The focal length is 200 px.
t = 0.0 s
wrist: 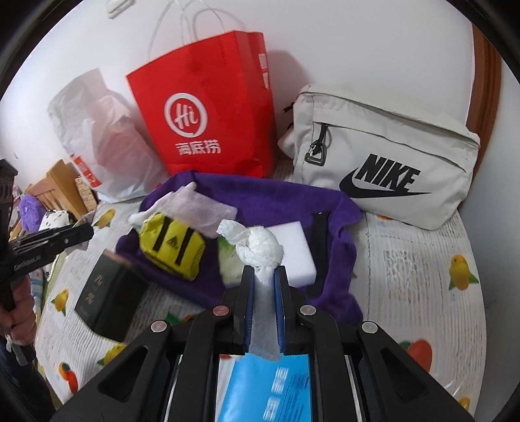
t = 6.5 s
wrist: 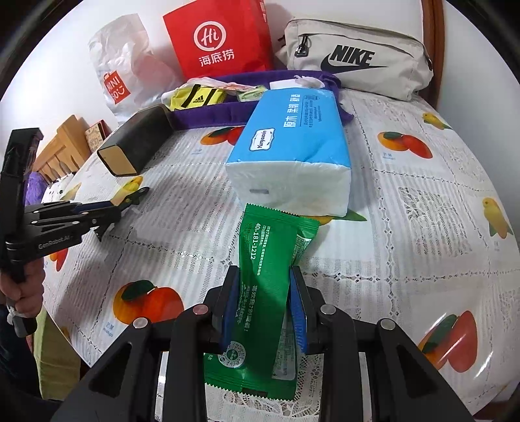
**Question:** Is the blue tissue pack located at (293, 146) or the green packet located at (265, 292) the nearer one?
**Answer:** green packet

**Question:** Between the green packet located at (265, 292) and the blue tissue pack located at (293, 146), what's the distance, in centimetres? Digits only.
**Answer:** 9.5

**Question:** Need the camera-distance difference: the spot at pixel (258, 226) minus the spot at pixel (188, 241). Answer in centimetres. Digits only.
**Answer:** -3.4

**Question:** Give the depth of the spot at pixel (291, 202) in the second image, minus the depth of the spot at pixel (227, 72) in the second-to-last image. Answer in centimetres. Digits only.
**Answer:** -5.9

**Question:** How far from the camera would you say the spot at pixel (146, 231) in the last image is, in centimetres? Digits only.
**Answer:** 18.1

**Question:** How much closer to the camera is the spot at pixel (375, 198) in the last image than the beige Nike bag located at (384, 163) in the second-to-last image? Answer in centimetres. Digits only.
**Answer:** 6.8

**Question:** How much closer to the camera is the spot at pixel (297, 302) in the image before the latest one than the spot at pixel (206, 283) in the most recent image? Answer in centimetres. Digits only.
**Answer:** 5.9

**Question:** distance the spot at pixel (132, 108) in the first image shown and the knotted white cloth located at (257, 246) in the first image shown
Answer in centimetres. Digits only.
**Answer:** 53.2

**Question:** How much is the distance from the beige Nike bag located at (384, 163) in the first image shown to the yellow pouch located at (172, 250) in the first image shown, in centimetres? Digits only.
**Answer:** 32.3

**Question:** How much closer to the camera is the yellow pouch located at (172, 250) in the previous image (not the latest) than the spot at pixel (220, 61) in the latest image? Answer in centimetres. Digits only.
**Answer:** 9.7

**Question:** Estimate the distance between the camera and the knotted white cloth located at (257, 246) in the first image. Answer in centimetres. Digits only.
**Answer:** 12.3

